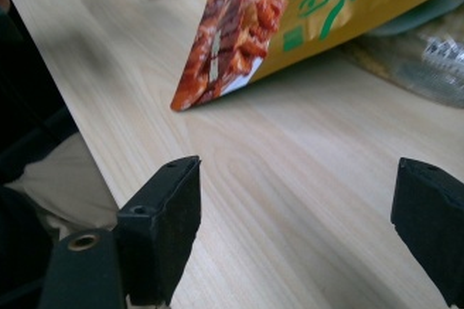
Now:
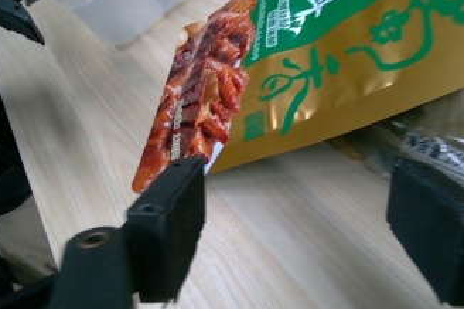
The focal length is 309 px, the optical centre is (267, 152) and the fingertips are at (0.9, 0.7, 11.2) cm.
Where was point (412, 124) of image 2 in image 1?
[433, 32]
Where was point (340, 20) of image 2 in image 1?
out of view
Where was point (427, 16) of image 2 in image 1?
out of view
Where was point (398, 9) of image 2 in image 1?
out of view
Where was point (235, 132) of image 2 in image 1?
[274, 47]
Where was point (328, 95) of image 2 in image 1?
[363, 3]
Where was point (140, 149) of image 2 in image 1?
[177, 78]
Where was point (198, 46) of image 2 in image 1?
out of view
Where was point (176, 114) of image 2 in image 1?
[212, 45]
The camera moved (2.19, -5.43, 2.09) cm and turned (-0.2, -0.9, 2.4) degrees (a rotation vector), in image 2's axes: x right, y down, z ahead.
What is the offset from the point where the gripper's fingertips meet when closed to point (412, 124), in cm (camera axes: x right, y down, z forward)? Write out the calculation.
Same point in image 1: (433, 32)
Lens distortion: small
Without the rotation = (433, 32) rotated by (0.2, 0.9, -2.4) degrees = (434, 23)
Disparity in y = 23 − 124 = -101 px
Pixels from centre = 23 − 152 = -129 px
Depth = (focal length × move down − pixels from centre × move ahead) / disparity = (309 × (-5.43) − (-129) × 2.09) / (-101) = (-1677.87 − (-269.61)) / (-101) = -1408.26 / (-101) = 13.9 cm
Right of the camera = (x − centre x) × depth / focal length = (412 − 267) × 13.9 / 309 = 6.5 cm
Down from the camera = (y − centre y) × depth / focal length = (124 − 152) × 13.9 / 309 = -1.3 cm
From the fingertips = (right, down, depth) − fingertips = (6.5, -1.3, 13.9) − (0.9, 0.7, 11.2) = (5.6, -2.0, 2.7) cm
Is that point where the fingertips would close? no
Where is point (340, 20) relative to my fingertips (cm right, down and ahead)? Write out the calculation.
Same point in image 1: out of view, so can't triangulate
Depth ≈ 14.5 cm
Right of the camera = (x − centre x) × depth / focal length = (340 − 267) × 14.5 / 309 = 3.4 cm
Down from the camera = (y − centre y) × depth / focal length = (20 − 152) × 14.5 / 309 = -6.2 cm
From the fingertips = (right, down, depth) − fingertips = (3.4, -6.2, 14.5) − (0.9, 0.7, 11.2) = (2.5, -6.9, 3.3) cm
Is that point where the fingertips would close? no
